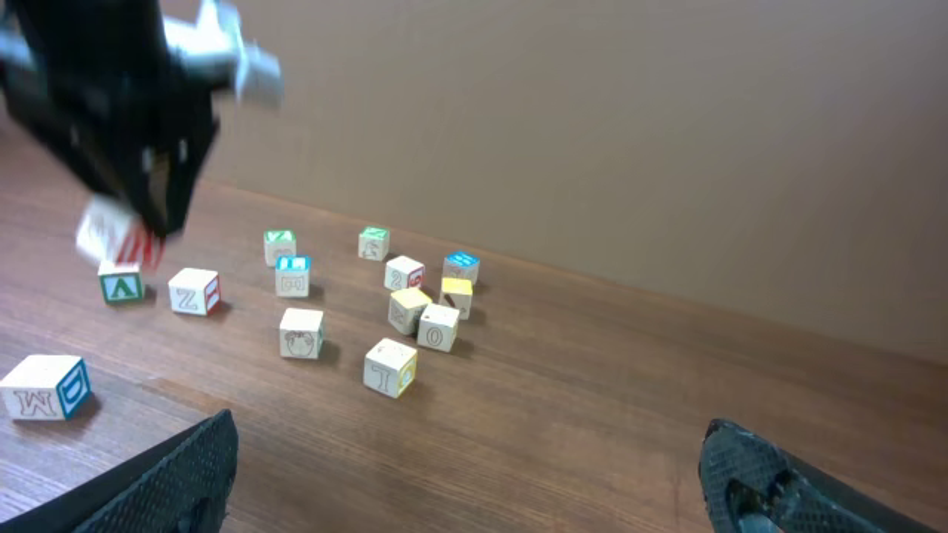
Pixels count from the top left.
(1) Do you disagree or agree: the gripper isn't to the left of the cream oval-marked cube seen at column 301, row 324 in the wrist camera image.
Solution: agree
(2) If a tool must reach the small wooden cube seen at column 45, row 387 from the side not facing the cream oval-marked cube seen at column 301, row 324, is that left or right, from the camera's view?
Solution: left
